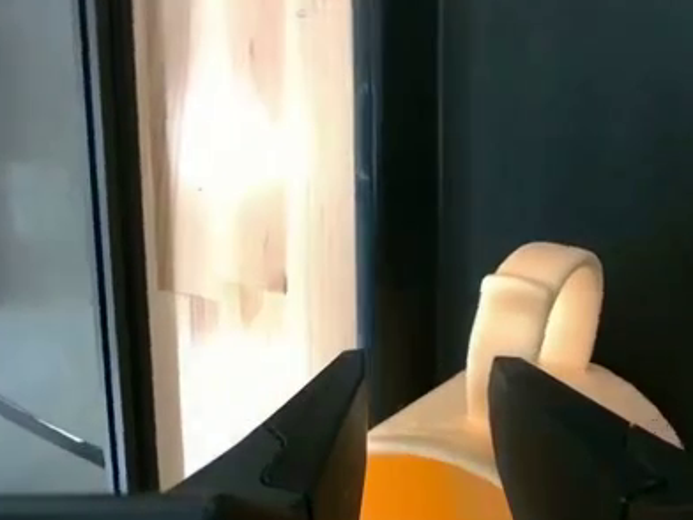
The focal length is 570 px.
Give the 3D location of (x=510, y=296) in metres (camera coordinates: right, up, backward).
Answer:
(0.036, -0.008, -0.124)

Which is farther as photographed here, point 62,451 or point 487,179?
point 62,451

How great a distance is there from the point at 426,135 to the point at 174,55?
0.169 metres

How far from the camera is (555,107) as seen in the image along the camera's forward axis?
7.56 inches

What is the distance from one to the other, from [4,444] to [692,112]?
2.384 meters

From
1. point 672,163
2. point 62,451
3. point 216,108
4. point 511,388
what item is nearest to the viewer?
point 511,388

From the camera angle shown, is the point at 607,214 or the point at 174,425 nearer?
the point at 607,214

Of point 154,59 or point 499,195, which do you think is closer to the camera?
point 499,195

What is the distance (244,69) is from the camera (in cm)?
28.8

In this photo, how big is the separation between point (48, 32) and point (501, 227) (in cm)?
186.4

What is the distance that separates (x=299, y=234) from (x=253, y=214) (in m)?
0.031

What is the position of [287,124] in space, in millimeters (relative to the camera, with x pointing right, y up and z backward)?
(-28, 64, -277)

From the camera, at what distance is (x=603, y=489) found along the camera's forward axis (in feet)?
0.198

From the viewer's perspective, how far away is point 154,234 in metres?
0.336

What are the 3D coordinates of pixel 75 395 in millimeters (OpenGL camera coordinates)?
(-815, -408, -1748)

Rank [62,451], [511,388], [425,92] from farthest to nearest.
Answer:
[62,451], [425,92], [511,388]

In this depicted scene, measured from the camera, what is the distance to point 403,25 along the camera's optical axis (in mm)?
207

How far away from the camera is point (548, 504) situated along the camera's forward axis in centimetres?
7.5

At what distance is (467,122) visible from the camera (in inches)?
8.20

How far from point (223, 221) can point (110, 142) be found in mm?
88

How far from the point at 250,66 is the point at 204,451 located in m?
0.213

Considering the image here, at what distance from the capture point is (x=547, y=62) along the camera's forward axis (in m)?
0.193

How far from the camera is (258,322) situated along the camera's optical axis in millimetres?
299
